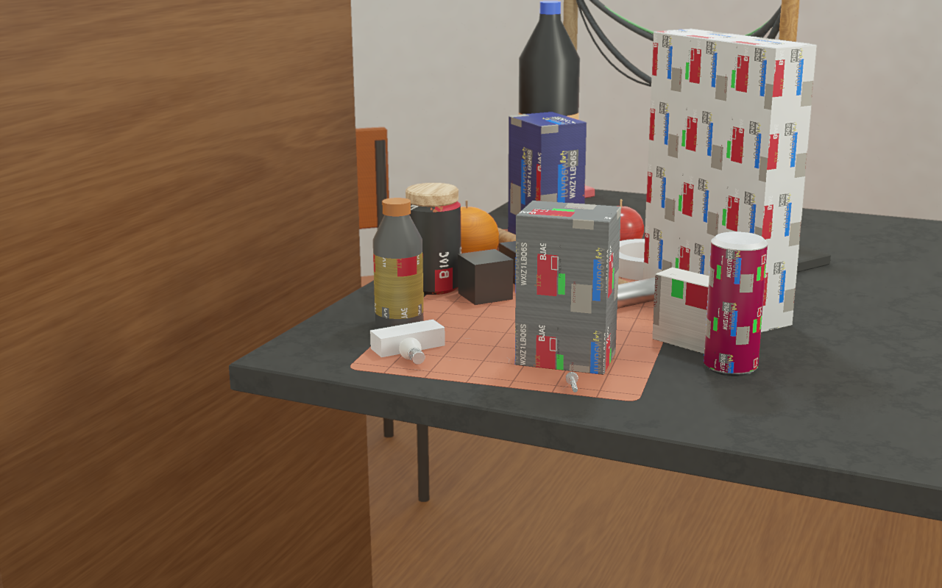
Has the jar at (437,234) got more than 0.7m of space between it and the camera? Yes or no?
yes
Let me check the distance from the box at (567,286) to the surface at (402,85).
Estimated: 2.90m.
What depth would a depth sensor at the camera report for the box at (567,286)?
That's 1.12m.
